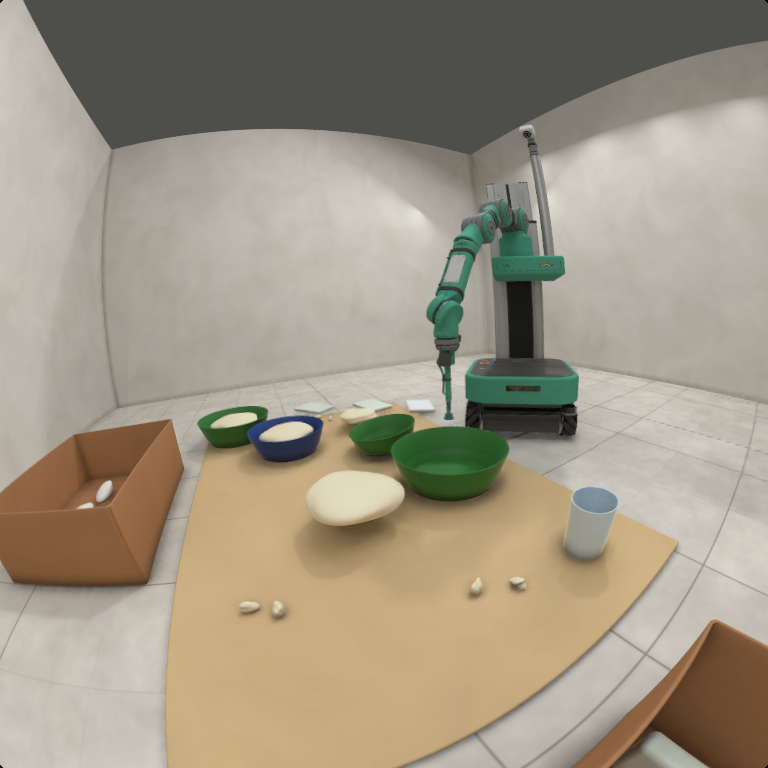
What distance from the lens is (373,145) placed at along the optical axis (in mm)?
2817

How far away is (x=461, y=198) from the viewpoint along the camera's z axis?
3328 millimetres

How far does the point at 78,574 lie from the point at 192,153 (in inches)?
130.06

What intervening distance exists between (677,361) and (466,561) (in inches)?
91.48

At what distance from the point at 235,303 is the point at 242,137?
66.52 inches

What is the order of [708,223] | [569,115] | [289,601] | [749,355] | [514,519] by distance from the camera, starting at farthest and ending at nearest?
[569,115] → [708,223] → [749,355] → [514,519] → [289,601]

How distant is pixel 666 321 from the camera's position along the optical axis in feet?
5.72

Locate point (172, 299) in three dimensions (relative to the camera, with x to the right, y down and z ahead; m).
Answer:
(-1.853, -0.740, 2.378)

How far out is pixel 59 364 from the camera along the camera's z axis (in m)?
1.38

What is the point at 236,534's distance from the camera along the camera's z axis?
0.73 meters

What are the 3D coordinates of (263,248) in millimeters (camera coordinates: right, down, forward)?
(-1085, -1220, 2628)

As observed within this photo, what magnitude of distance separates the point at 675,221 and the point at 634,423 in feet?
5.40

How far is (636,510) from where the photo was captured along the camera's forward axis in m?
0.66

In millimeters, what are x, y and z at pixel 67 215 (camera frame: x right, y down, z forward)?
(-2281, -1214, 1317)

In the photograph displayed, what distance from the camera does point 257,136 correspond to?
2.35 meters

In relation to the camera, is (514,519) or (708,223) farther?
(708,223)

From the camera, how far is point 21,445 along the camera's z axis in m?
0.90

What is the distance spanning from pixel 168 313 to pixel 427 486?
268.4 centimetres

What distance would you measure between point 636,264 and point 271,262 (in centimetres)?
308.4

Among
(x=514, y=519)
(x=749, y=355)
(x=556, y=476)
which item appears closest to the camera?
(x=514, y=519)

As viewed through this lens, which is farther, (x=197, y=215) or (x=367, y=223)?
(x=367, y=223)

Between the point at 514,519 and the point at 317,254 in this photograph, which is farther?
the point at 317,254

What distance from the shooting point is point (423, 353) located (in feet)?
11.32
